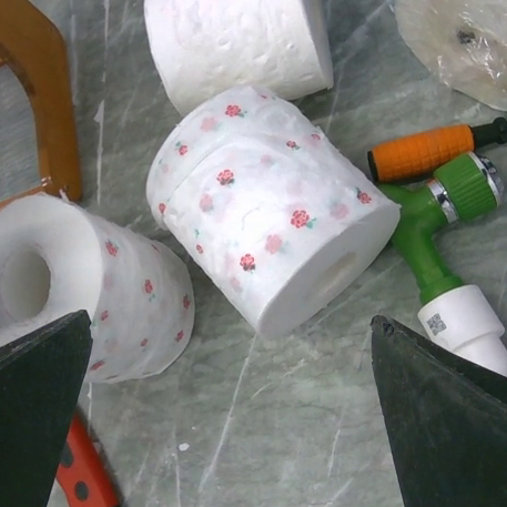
From fingertips to the green hose fitting at (459, 194), what's the distance? A rough figure will do. 20 centimetres
To get my fingers lined up with the rose-print roll at (58, 263), which way and how far do I move sideways? A rough figure will do. left: 10 centimetres
how far is the rose-print roll at (58, 263) in front of gripper along the direction its pointing
A rough figure will do. 10 centimetres
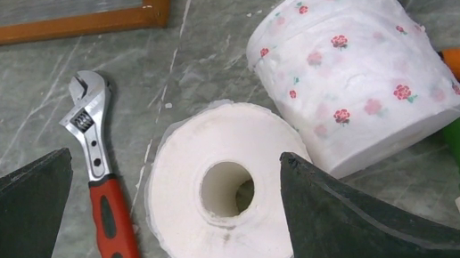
From fingertips to the plain white roll at (231, 248), what's the distance? A rough figure will do. 11 centimetres
To get my fingers lined up with the adjustable wrench at (89, 91), which way and how far do I move sideways? A rough figure will do. left: 10 centimetres
how far is the printed roll at (365, 91) in front of gripper along the direction its pointing
A rough figure will do. 8 centimetres
